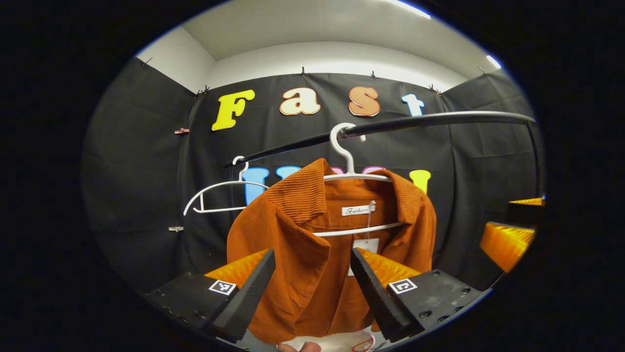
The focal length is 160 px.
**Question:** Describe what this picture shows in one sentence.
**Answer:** A fisheye view shows a rust-orange corduroy garment on a white hanger on a dark rail, with gripper jaws in front and colourful letters on black fabric behind.

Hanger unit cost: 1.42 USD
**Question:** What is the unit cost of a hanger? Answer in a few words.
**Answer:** 1.42 USD

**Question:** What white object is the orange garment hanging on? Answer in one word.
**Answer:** Hanger

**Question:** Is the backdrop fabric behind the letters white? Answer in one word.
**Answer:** No

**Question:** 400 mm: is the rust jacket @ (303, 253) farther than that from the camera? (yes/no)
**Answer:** No

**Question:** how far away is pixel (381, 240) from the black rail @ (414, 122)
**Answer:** About 232 mm, straight-line.

